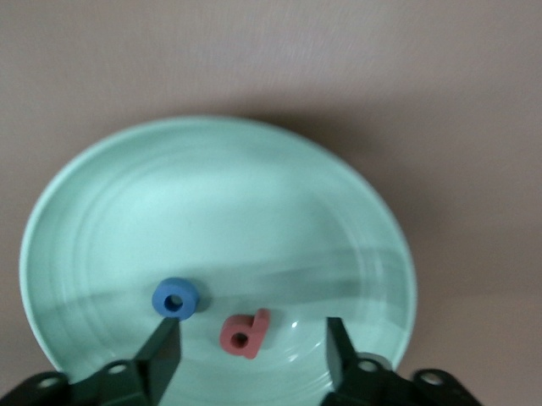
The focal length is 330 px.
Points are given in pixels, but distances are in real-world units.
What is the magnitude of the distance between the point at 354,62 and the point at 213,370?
192 mm

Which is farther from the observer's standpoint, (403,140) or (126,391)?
(403,140)

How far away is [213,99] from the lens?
15.6 cm

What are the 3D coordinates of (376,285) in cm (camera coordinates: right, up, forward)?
(5.3, -4.1, 17.0)

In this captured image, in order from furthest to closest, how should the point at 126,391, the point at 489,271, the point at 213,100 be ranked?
the point at 489,271, the point at 213,100, the point at 126,391

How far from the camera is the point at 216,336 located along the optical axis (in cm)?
19.6

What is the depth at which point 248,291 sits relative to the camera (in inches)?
7.27

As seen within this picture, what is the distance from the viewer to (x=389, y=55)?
0.15 m

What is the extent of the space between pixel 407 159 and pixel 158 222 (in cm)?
13.1

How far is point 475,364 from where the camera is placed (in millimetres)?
205

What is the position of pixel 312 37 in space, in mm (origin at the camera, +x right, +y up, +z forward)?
(17, 76, 146)

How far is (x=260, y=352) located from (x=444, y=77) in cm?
17.8

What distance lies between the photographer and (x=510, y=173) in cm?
16.4

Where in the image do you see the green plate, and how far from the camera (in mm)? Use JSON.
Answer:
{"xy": [220, 194], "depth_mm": 165}

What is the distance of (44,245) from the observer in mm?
161

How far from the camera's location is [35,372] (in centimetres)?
21.7

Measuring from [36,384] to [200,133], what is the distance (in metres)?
0.11

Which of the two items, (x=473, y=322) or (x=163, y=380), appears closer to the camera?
(x=163, y=380)
